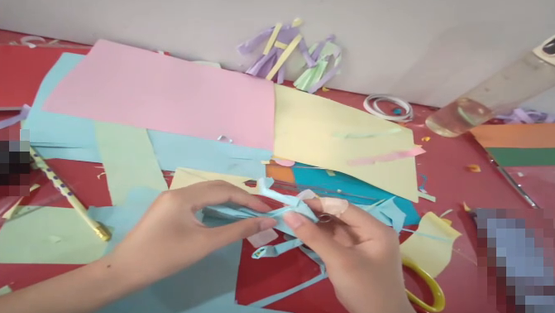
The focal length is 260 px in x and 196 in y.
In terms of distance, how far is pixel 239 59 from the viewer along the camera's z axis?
460 millimetres

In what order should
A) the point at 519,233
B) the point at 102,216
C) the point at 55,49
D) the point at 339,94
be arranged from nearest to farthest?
the point at 102,216 → the point at 55,49 → the point at 519,233 → the point at 339,94

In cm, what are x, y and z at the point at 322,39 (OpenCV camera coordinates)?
(6.6, -24.6, 45.1)

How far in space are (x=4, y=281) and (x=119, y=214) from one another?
0.354 ft

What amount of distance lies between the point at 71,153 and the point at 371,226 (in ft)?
1.04

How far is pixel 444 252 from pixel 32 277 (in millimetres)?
434

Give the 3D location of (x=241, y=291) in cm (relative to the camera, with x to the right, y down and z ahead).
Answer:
(-3.4, 16.8, 22.8)

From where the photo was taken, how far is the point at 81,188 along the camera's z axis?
0.24 m

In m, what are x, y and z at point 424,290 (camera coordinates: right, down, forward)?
(0.158, 0.196, 0.302)

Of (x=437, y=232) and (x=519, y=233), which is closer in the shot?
(x=437, y=232)

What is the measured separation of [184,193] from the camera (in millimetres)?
181

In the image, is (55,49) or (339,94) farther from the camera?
(339,94)

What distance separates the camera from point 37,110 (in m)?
0.27

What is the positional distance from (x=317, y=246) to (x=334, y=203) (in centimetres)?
4.6

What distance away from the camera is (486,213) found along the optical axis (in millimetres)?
402

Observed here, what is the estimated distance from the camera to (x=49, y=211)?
0.21 m

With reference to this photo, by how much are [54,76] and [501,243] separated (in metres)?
0.67

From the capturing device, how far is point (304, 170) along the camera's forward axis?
36.3 centimetres

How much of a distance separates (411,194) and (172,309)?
36.0cm

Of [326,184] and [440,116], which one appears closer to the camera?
[326,184]

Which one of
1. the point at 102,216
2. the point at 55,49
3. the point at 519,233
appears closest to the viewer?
the point at 102,216

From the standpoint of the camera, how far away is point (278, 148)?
1.210 feet

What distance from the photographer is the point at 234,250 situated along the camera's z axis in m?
0.25
